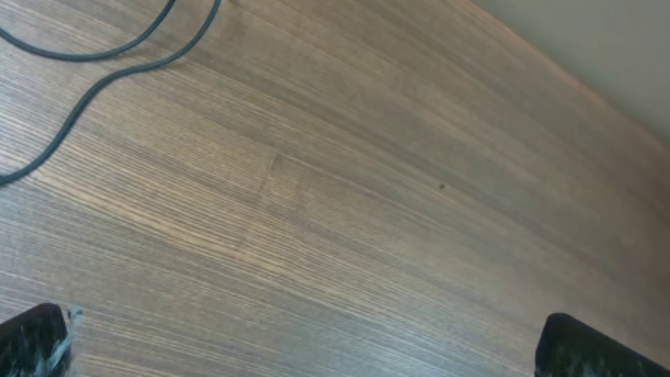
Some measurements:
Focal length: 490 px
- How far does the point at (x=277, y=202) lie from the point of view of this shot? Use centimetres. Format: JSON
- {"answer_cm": 40.2}
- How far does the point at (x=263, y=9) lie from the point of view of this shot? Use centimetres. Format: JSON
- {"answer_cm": 42.6}
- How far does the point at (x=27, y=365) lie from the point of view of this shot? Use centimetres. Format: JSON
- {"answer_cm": 8.1}
